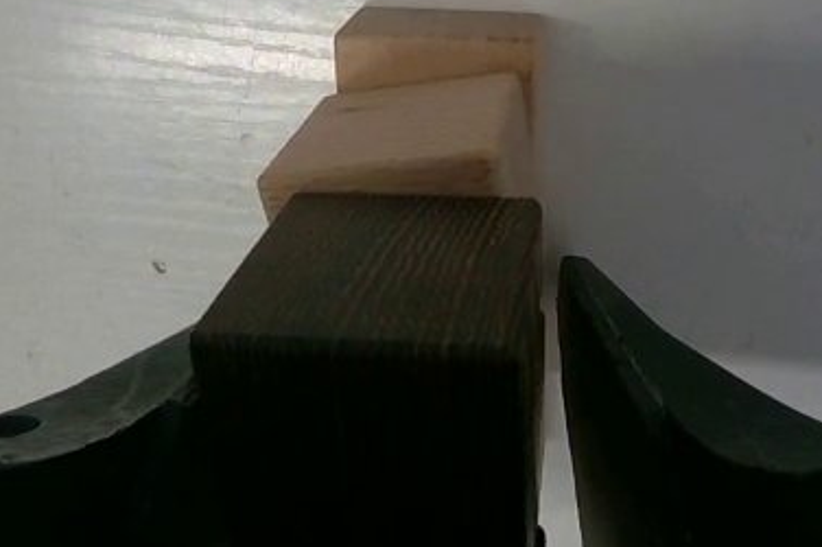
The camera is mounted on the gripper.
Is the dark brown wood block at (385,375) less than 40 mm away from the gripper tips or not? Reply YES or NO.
NO.
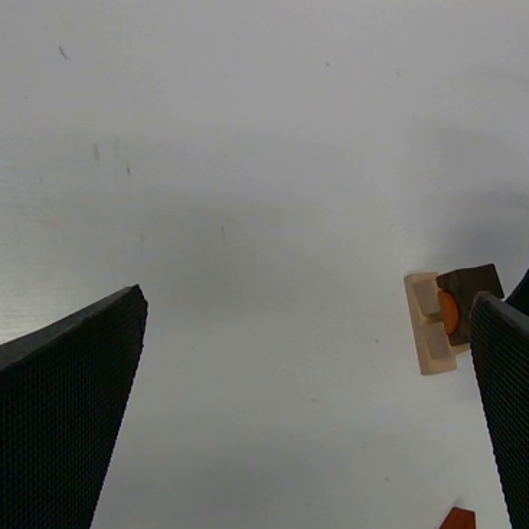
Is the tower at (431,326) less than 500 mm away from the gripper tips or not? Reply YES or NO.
YES.
